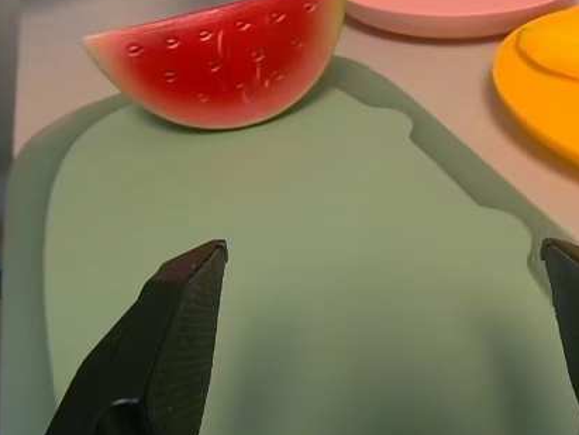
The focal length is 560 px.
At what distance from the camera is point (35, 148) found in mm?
286

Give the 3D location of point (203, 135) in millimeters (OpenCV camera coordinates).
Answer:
(-42, -40, 279)

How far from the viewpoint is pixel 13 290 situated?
212 mm

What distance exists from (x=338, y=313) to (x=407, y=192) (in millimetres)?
69

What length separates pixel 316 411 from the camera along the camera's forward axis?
6.47 inches

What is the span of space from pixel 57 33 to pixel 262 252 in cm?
28.5

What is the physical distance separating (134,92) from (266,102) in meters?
0.06

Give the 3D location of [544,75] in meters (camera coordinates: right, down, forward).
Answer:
(0.133, -0.075, 0.280)

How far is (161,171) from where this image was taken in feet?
0.86

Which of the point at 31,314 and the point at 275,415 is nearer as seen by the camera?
the point at 275,415

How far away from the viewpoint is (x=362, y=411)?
0.532ft

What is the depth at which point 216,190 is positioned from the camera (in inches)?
9.72

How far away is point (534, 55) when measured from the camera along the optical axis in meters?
0.28

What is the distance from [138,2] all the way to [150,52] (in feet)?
0.69

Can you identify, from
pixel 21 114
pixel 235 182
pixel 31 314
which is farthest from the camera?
pixel 21 114

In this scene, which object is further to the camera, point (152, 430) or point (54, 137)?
point (54, 137)

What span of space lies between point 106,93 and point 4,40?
0.68 meters

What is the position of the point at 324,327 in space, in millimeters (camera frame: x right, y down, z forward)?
(12, 37, 186)

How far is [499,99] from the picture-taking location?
0.914ft

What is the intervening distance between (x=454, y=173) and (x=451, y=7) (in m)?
0.17

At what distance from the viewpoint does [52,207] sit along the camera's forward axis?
0.815 feet

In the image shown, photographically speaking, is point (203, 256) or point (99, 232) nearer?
point (203, 256)

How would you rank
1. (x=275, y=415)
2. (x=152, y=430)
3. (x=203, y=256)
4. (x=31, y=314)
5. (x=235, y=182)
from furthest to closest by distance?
(x=235, y=182) > (x=31, y=314) > (x=275, y=415) > (x=203, y=256) > (x=152, y=430)
